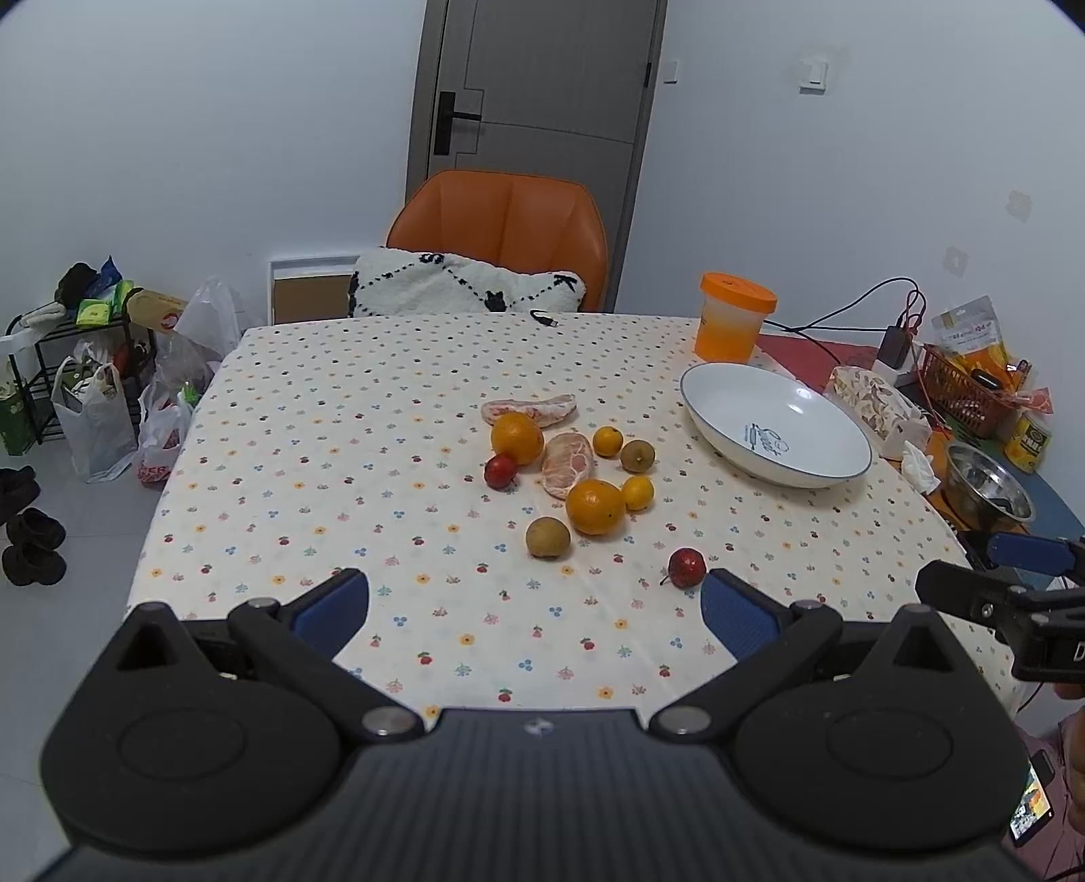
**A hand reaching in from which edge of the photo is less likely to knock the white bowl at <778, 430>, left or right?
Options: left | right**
left

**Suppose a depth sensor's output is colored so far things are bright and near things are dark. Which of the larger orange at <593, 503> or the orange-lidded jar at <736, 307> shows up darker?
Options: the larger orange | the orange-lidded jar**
the larger orange

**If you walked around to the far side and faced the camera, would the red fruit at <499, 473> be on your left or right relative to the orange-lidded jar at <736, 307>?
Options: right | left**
right

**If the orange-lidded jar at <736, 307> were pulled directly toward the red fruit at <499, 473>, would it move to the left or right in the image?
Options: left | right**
left

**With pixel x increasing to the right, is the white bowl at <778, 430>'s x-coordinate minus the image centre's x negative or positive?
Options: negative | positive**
positive

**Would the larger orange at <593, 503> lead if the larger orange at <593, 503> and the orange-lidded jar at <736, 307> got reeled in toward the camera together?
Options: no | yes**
yes

